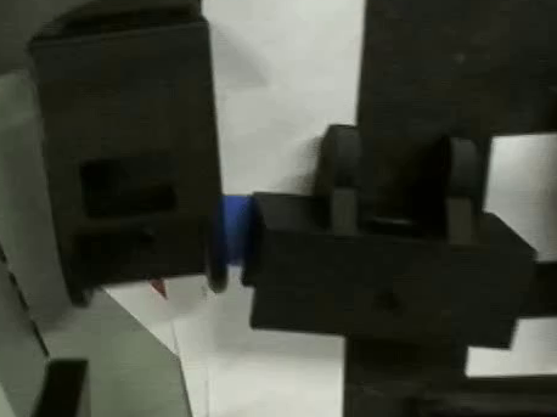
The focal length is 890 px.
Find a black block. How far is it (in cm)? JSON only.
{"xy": [124, 67], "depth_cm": 21.7}
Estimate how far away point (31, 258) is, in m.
0.282
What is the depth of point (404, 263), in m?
0.250
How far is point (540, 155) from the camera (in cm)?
26.9
